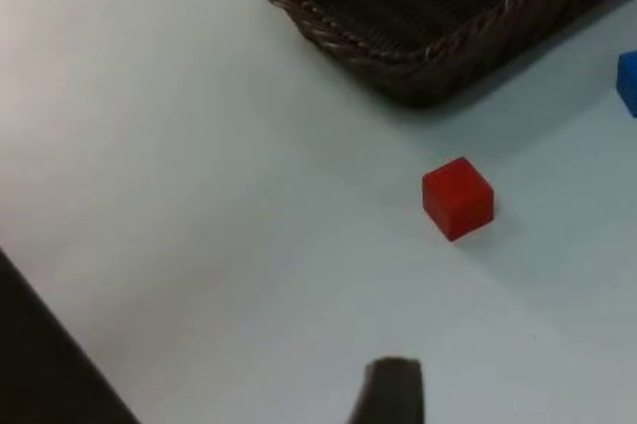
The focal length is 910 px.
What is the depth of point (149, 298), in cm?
49.5
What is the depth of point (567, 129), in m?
0.551
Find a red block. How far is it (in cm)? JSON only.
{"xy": [459, 197], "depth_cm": 48.9}
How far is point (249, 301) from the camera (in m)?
0.487
